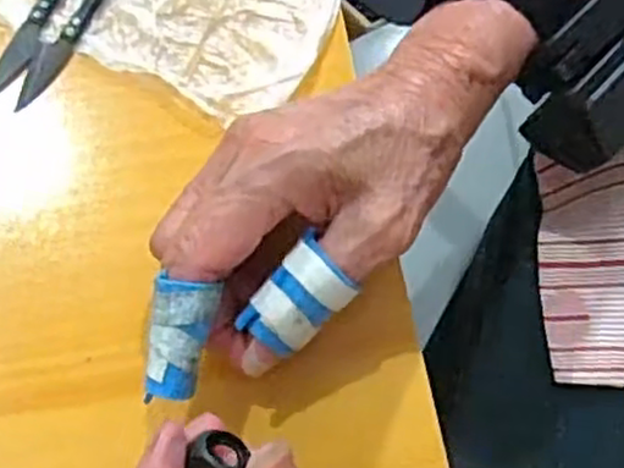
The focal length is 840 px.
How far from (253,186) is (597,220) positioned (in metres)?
0.155

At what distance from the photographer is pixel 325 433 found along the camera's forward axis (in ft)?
0.991

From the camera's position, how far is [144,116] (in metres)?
0.330

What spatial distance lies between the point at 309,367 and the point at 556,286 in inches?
4.03

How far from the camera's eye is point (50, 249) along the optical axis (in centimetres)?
31.1

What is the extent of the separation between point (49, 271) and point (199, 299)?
8.3 cm

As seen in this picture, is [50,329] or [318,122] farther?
[50,329]

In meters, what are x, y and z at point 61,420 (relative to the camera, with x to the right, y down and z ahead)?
(-0.091, 0.068, 0.295)

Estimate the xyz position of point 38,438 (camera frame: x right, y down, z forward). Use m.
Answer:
(-0.098, 0.073, 0.293)

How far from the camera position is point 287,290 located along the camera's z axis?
10.62 inches

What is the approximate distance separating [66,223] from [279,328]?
3.93 inches

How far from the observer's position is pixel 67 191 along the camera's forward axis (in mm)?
319

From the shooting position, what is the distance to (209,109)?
33.1 centimetres

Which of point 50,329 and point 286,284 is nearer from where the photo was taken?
point 286,284

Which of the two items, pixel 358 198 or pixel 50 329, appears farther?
pixel 50 329

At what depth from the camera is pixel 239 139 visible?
27.0 cm

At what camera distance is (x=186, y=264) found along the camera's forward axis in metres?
0.256

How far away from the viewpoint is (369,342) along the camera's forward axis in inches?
12.50

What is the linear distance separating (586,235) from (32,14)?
23.8 cm

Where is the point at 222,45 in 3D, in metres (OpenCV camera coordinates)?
(-0.036, -0.076, 0.339)
